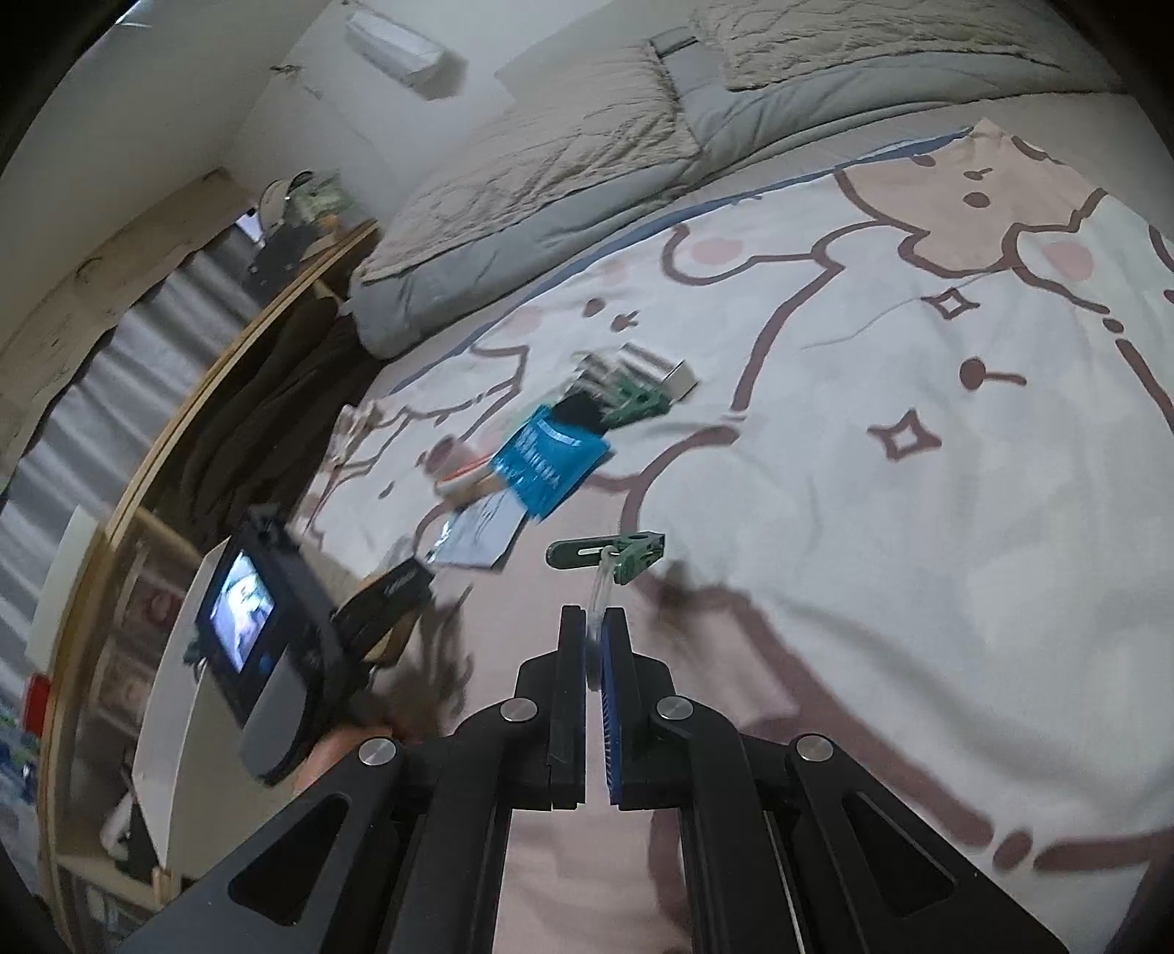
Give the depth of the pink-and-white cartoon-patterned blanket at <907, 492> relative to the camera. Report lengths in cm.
14.2 cm

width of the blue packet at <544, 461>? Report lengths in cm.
5.7 cm

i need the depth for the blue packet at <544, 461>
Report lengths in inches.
10.9 in

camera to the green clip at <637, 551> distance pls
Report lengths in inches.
6.3 in

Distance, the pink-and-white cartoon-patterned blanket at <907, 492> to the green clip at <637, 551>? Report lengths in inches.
4.2 in

